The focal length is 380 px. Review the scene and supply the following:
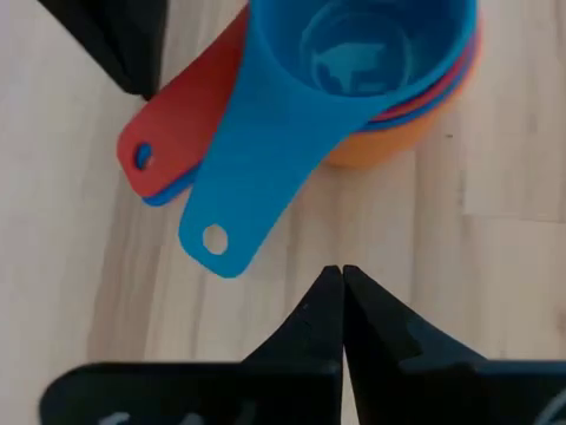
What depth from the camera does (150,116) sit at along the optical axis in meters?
0.138

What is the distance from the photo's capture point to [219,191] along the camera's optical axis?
130mm

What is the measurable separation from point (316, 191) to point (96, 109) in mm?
124

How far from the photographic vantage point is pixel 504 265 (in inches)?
6.47

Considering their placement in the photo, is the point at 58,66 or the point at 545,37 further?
the point at 58,66

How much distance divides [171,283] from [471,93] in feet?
0.563

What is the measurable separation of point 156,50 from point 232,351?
0.126m

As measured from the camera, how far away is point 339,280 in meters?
0.092

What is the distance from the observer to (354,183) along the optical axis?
18.0cm

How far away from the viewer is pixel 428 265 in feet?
0.553

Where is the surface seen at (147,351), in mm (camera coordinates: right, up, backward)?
(-61, -63, -177)

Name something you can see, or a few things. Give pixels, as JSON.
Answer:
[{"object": "blue cup", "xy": [347, 59]}]

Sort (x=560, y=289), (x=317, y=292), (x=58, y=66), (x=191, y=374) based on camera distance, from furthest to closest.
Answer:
(x=58, y=66) → (x=560, y=289) → (x=317, y=292) → (x=191, y=374)

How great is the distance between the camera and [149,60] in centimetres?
12.4

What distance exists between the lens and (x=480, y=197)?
0.561ft

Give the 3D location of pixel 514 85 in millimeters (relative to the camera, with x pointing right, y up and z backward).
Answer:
(114, 62, -179)

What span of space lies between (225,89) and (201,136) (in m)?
0.018

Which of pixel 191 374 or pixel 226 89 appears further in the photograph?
pixel 226 89
